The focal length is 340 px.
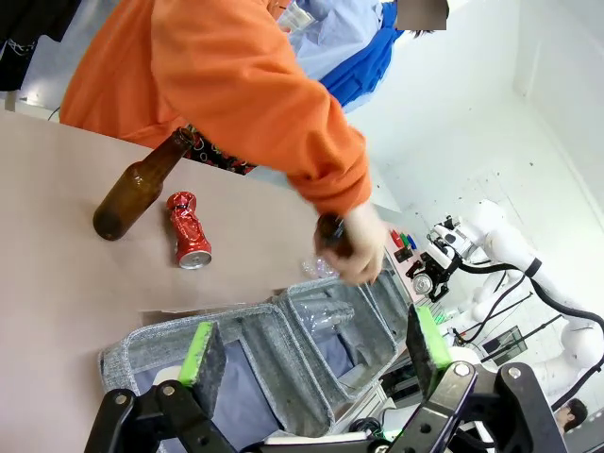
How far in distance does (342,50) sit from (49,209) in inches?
40.87

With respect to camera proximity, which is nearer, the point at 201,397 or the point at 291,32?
the point at 201,397

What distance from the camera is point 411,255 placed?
7.530ft

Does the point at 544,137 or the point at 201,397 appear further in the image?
the point at 544,137

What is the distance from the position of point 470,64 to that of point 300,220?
2.454m

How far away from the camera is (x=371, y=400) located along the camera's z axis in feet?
3.303

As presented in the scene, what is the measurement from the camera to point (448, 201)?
346.0 cm

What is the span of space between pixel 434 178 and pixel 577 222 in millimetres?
1670

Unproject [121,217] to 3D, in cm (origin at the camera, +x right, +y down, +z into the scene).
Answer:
(-22.8, -1.8, 39.0)

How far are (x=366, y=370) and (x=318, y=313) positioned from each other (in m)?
0.193

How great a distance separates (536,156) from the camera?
2.929m

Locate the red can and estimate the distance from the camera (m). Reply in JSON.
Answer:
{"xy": [189, 241], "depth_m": 0.496}

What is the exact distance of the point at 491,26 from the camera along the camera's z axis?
6.510ft

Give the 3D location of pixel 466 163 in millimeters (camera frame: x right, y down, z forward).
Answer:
(1766, -731, 3354)

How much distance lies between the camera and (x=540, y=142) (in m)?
2.898

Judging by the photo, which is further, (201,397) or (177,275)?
(177,275)

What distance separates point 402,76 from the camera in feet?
7.813

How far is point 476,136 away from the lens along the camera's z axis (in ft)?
10.765
